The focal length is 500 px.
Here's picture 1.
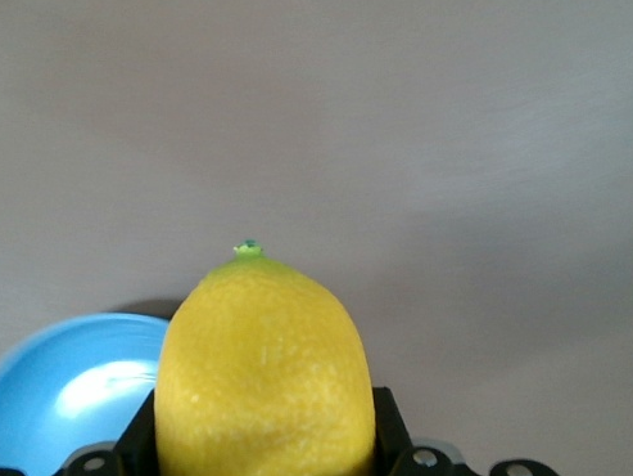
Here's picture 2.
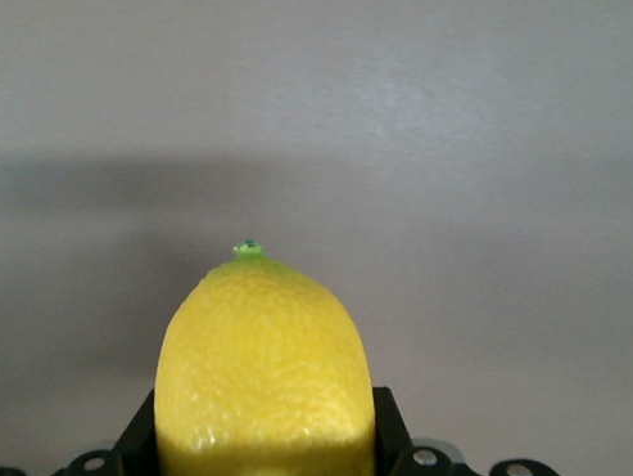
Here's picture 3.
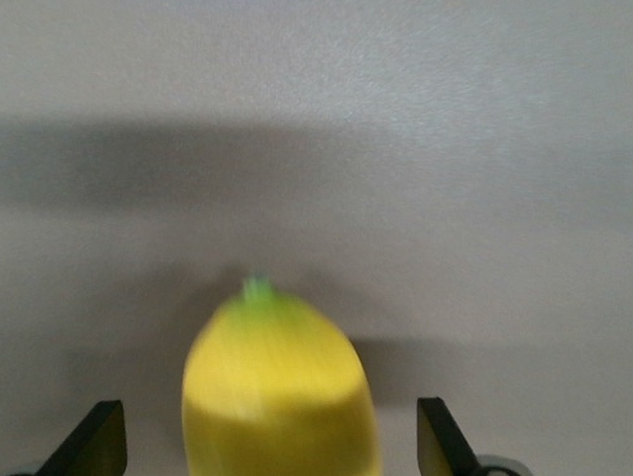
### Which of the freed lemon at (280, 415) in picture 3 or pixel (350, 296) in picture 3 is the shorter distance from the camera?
The freed lemon at (280, 415) in picture 3

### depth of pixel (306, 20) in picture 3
6.1 in

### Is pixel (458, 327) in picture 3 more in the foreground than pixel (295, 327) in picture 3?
Nope

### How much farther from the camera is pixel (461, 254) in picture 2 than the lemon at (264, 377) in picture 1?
6.5 in

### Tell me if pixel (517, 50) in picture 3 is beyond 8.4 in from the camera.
Nope

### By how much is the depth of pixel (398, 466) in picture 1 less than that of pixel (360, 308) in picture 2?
7.0 in

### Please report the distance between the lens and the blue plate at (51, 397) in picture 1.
10.8 in

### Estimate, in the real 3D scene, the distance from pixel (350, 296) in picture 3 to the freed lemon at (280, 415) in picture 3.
2.3 in

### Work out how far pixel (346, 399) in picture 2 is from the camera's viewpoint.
5.1 in

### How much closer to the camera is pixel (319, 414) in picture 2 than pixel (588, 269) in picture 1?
5.0 in

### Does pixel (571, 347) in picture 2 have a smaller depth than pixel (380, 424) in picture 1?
Nope

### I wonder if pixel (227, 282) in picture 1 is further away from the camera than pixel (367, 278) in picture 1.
Nope

